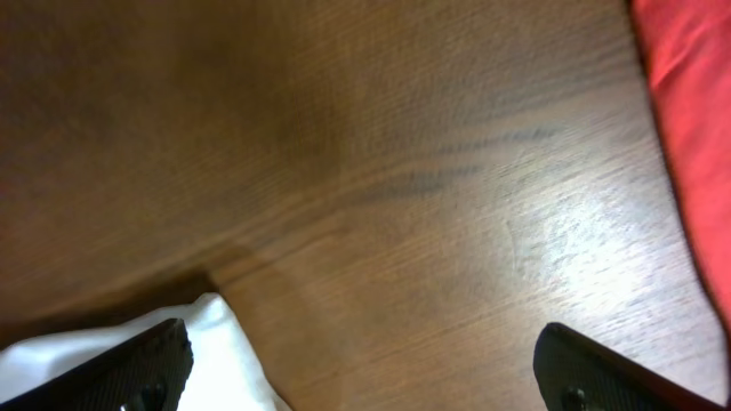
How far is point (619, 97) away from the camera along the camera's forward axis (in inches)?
5.91

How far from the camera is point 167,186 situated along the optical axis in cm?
16.3

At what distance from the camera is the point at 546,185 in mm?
163

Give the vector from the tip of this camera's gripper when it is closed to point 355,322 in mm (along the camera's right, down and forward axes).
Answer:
(-3, 25, 93)

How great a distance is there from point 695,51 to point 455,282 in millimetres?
133

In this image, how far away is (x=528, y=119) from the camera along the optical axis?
0.15 m

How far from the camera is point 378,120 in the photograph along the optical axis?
15.3 centimetres

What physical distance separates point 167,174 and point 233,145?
3.3 centimetres

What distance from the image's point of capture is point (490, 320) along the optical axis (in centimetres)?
18.8

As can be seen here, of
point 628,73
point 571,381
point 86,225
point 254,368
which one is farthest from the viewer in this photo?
point 254,368

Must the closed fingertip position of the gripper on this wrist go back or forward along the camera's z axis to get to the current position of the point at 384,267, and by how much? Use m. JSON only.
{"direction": "forward", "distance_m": 0.082}

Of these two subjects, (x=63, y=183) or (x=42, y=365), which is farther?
(x=42, y=365)

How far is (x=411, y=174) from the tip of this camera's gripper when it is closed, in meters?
0.09

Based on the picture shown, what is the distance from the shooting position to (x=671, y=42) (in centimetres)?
14.0

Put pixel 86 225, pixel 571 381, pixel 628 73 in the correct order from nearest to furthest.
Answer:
pixel 571 381 < pixel 628 73 < pixel 86 225

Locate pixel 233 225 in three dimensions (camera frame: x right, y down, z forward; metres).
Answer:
(-0.059, 0.010, 0.170)

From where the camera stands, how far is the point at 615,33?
0.465ft

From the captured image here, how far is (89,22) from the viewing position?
0.14 m

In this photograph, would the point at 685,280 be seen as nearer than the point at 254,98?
No

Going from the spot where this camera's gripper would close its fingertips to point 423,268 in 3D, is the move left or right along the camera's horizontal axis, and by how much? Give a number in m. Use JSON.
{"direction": "right", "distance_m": 0.029}

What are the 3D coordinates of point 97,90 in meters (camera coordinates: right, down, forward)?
(-0.107, -0.046, 0.149)

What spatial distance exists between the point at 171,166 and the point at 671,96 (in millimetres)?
208

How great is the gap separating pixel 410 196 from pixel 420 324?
7.0 cm

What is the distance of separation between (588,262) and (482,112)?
91mm

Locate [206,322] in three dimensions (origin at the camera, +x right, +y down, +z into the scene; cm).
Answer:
(-7.5, 5.7, 17.8)

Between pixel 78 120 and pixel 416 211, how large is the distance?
0.487 feet
